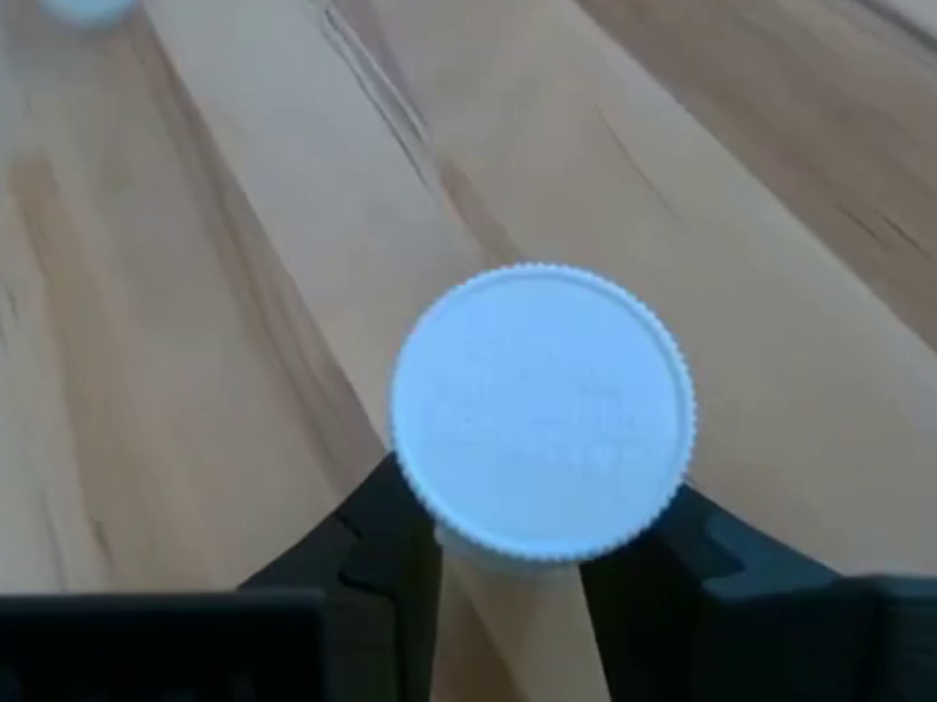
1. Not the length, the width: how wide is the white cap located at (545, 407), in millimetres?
28 mm.
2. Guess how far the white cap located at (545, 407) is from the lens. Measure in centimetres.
5.9 cm.
